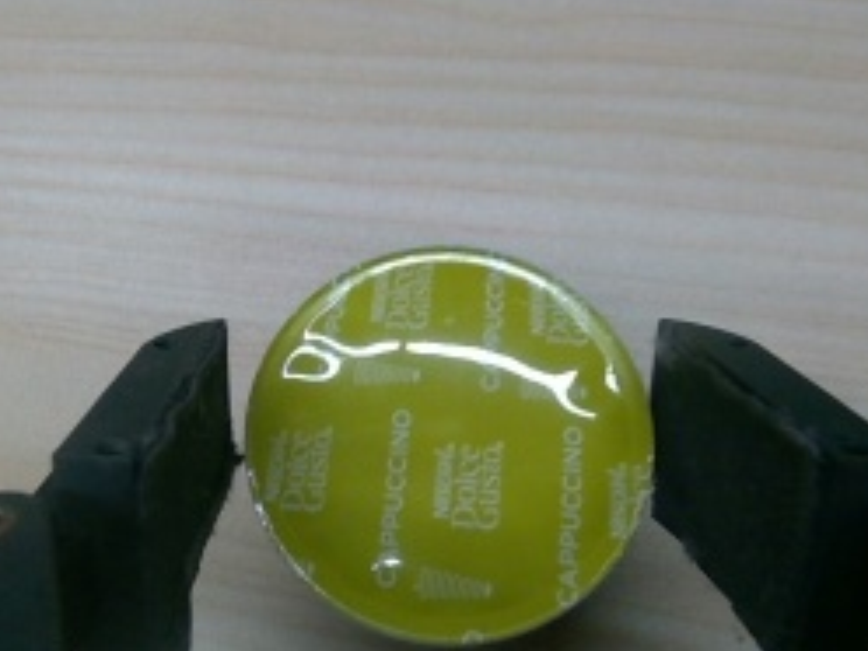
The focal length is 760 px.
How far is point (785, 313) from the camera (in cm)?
13.7
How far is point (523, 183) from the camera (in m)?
0.15
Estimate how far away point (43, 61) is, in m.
0.18
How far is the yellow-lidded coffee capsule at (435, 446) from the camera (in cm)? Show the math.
True span ≈ 4.5 cm
Edge pixels: (250, 446), (649, 446)
Span in pixels = 649 - 250 = 399 px
Depth = focal length · true span / span in pixels = 760 · 4.5 / 399 = 8.6 cm
